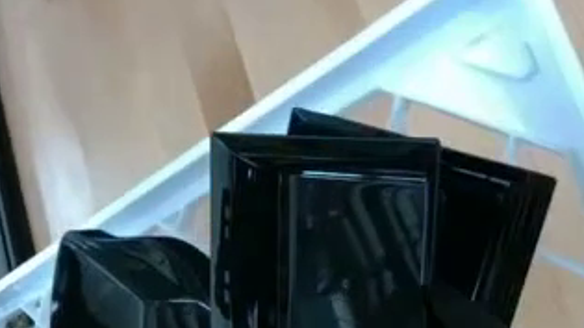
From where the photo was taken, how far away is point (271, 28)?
404 mm

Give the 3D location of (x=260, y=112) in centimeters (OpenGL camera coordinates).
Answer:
(-0.9, 1.6, -19.5)

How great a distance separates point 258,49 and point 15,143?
0.305 m

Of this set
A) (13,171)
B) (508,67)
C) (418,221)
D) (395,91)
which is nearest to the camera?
(418,221)

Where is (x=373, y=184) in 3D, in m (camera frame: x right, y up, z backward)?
(0.017, -0.004, -0.124)

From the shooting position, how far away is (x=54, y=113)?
1.830ft

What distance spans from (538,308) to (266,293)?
0.653 feet

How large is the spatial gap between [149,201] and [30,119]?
400 mm

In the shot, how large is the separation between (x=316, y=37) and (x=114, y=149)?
0.686ft

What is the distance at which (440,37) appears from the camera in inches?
6.48

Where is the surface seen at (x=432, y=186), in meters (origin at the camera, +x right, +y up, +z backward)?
(0.028, -0.004, -0.118)

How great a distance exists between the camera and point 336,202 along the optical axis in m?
0.128

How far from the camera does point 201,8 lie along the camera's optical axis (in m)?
0.448

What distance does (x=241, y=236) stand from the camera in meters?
0.131

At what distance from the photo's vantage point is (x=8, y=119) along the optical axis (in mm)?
606

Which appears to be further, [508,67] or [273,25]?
[273,25]

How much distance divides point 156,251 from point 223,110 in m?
0.243

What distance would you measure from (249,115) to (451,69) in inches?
2.68

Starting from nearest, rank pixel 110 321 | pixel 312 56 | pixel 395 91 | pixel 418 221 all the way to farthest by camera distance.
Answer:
pixel 418 221
pixel 395 91
pixel 110 321
pixel 312 56

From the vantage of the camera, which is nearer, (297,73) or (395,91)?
(395,91)

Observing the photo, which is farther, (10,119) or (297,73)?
(10,119)

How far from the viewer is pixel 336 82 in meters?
0.181

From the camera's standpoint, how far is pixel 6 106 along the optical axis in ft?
2.000
